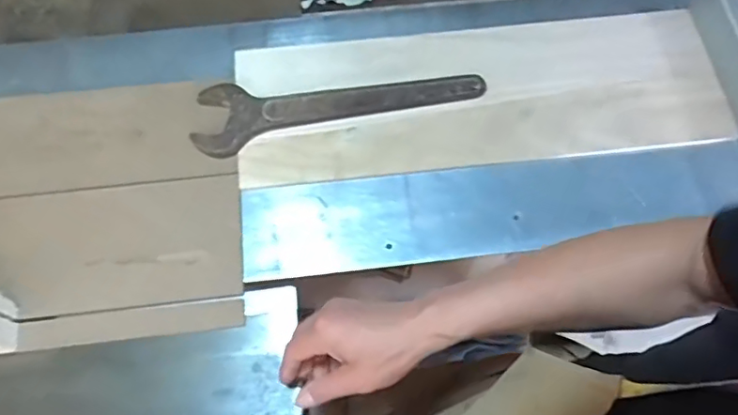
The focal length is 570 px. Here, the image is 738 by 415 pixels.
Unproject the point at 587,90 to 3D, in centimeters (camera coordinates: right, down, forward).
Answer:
(27.6, -14.8, 72.0)

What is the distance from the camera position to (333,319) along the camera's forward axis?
491 millimetres

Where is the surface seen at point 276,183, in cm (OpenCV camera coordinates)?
(-10.8, -2.8, 66.5)

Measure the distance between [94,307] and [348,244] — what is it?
0.28 m

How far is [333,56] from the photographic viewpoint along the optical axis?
0.74 metres

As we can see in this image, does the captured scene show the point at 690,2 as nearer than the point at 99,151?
No

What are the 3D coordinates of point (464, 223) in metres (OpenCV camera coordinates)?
(0.109, 0.019, 0.653)

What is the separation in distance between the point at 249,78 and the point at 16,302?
1.219ft

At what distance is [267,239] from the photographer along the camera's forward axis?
0.64 meters

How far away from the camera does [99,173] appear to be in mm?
702

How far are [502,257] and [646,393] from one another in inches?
14.13

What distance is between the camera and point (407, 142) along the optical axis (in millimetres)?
682

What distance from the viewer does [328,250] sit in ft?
2.09

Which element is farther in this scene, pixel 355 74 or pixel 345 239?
pixel 355 74

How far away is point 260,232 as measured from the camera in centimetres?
63.9

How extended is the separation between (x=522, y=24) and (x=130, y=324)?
0.61 meters

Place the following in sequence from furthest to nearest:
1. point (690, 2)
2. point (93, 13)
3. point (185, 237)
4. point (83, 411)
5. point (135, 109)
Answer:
point (93, 13) → point (690, 2) → point (135, 109) → point (185, 237) → point (83, 411)

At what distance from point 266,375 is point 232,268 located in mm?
121

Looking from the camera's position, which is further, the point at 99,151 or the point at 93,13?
the point at 93,13

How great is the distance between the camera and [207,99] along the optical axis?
0.69 meters

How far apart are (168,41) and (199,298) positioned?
36.5 cm

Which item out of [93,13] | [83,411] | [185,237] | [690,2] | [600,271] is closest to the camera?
[600,271]

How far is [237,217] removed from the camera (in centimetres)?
64.6
